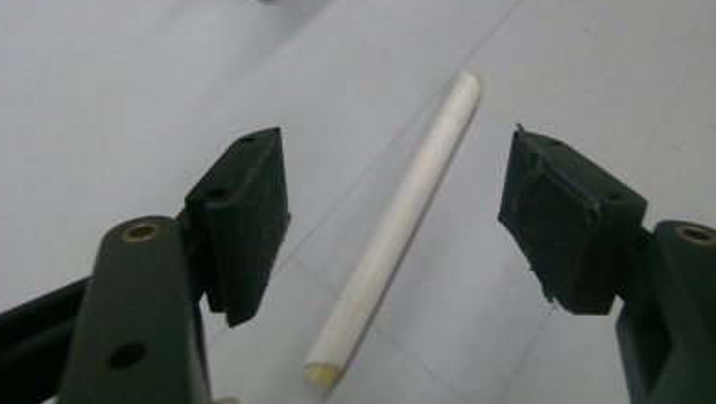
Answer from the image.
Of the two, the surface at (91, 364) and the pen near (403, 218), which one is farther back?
The pen near (403, 218)
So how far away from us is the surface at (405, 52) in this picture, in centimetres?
20 cm
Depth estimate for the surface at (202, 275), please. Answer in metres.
0.08 m
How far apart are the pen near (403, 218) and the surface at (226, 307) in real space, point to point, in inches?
4 in
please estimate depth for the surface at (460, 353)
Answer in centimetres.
15 cm
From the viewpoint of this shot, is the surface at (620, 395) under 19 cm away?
Yes
